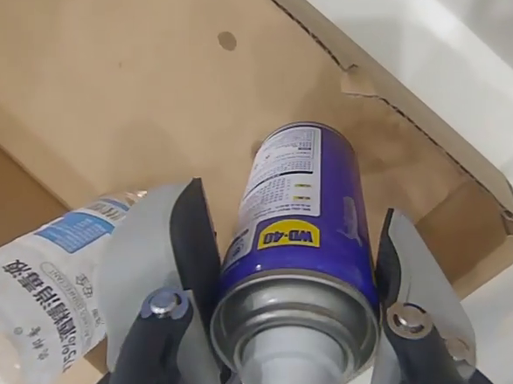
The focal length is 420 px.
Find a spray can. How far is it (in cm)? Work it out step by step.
Position in the image: (294, 323)
Opposite edges: (223, 266), (376, 296)
Apparent size = √((376 - 223)² + (296 - 266)²) = 156 px
Physical size ≈ 4.1 cm
Depth = focal length × physical size / apparent size = 420 × 4.1 / 156 = 11.0 cm
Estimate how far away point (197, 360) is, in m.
0.10
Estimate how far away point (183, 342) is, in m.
0.09
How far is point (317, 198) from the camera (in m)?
0.12
